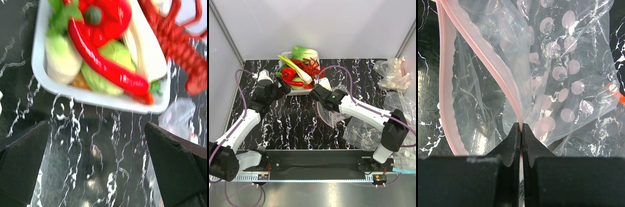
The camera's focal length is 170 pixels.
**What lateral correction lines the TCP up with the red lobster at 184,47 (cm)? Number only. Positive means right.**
+15.3

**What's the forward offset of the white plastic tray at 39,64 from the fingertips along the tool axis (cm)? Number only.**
9.2

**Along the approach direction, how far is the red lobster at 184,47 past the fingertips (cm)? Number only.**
18.9

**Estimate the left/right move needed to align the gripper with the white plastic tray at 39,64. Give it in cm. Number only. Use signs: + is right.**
-7.3

